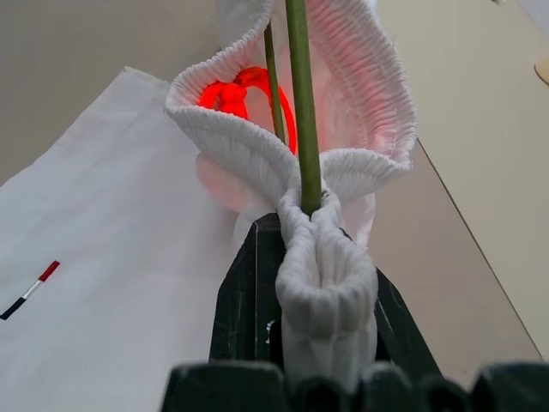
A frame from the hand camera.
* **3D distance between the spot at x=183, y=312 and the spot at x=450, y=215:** 24.6cm
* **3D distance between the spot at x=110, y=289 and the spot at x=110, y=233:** 3.5cm
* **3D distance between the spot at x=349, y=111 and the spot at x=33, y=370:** 19.4cm
